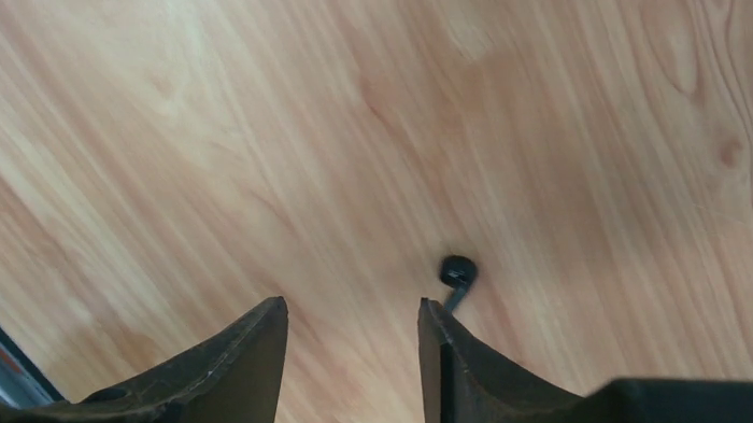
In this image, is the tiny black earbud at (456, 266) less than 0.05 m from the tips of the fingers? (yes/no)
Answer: No
